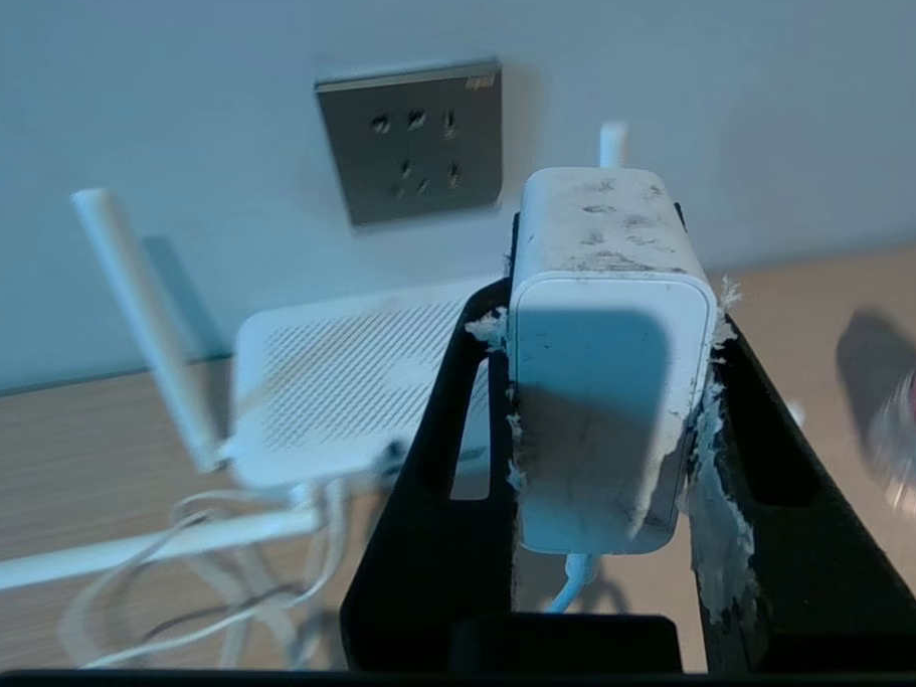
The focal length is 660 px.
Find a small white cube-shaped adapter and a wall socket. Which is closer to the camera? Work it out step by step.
Small white cube-shaped adapter: at (613, 308), depth: about 9.2 cm
Wall socket: at (412, 122), depth: about 30.7 cm
Depths: 9.2 < 30.7
Closer: small white cube-shaped adapter
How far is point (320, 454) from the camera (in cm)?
34.8
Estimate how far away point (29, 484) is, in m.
0.372
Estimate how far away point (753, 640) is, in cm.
6.9
